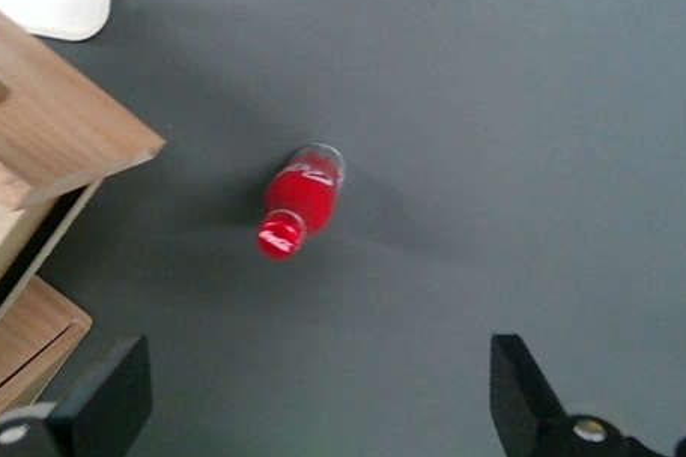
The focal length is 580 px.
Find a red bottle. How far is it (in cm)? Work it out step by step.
Position in the image: (304, 188)
Opposite edges: (266, 190), (331, 211)
Span in pixels = sqrt((331 - 266)^2 + (211 - 190)^2) = 68 px
Real span: about 5.2 cm
Distance from the camera = focal length * real span / span in pixels = 580 * 5.2 / 68 = 44.4 cm
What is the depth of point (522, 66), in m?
0.527
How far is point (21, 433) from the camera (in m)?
0.101
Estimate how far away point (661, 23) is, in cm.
51.3
